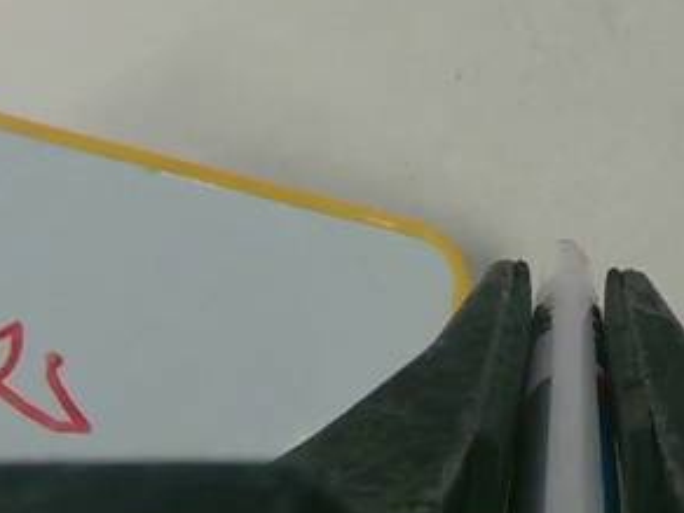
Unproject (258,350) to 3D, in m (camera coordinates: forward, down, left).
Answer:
(0.392, 0.033, 0.028)

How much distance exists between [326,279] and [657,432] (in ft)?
1.042

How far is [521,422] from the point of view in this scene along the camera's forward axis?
10.4 centimetres

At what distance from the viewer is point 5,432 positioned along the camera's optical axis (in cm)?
38.4

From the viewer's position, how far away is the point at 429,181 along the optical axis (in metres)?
0.462

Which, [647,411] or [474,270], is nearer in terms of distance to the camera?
[647,411]

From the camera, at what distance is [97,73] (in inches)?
23.30

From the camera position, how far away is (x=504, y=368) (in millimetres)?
102

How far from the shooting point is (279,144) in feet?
1.679

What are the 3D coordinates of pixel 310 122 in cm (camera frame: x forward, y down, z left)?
(50.7, -6.5, 1.3)

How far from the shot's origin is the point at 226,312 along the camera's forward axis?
0.394 metres

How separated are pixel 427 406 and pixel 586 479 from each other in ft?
0.052

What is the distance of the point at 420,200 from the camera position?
460 millimetres

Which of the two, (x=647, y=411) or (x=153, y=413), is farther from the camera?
(x=153, y=413)

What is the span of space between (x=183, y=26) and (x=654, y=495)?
53.5 centimetres

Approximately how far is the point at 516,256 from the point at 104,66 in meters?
0.278

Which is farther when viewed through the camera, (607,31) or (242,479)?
(607,31)

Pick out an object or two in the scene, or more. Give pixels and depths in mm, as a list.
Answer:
- white marker pen [568,397]: 105 mm
